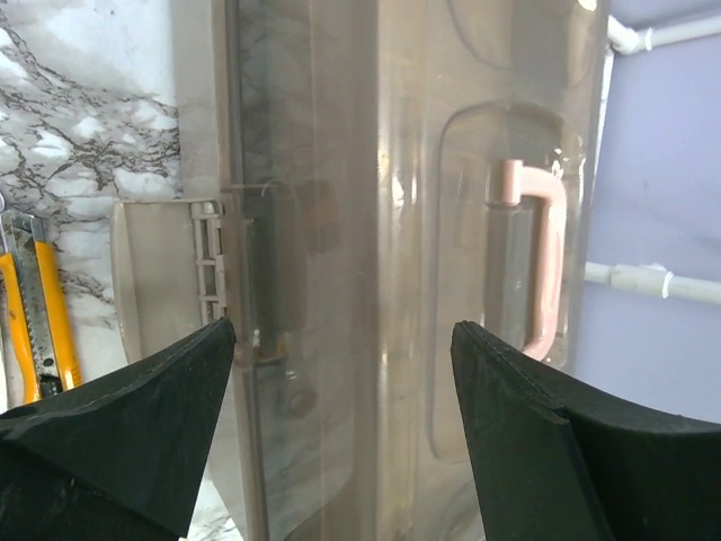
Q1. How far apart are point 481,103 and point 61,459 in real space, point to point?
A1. About 197mm, straight-line.

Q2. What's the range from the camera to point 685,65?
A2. I'd estimate 684mm.

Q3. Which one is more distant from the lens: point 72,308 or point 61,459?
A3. Point 72,308 is further away.

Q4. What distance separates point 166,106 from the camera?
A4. Approximately 304mm.

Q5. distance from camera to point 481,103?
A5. That's 198mm.

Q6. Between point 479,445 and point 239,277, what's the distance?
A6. I'd say 160mm.

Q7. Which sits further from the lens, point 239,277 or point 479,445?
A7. That would be point 239,277.

